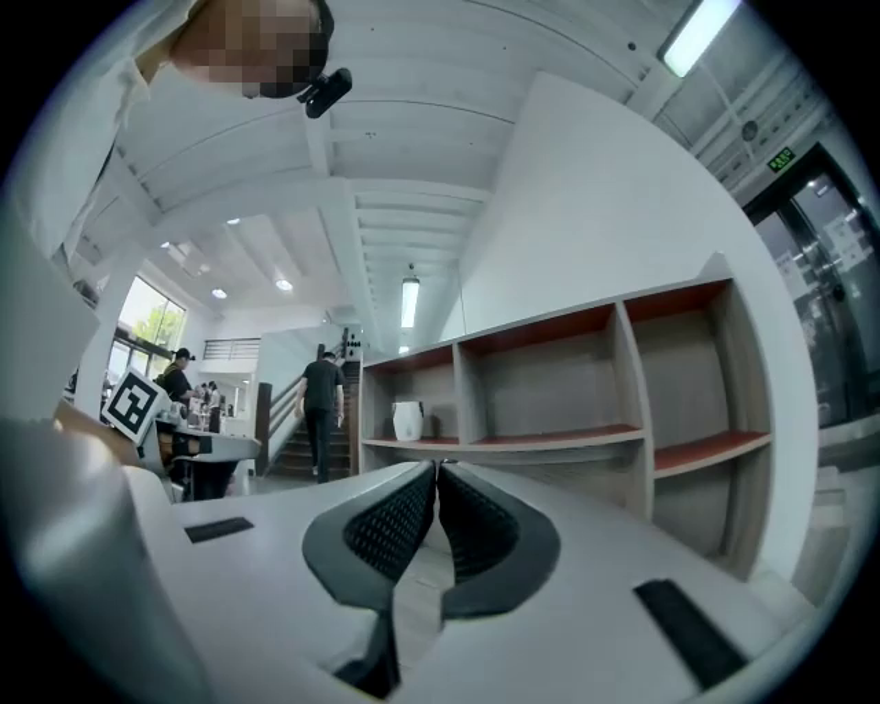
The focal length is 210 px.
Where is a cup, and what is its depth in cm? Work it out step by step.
Pixel: (406, 421)
Opposite edges: (408, 400), (408, 440)
Size in pixels = 440 - 400 = 40 px
True size: about 9.8 cm
Distance = focal length * true size / size in pixels = 210 * 9.8 / 40 = 51.5 cm
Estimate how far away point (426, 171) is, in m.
1.28
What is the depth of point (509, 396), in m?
0.47
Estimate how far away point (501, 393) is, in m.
0.48
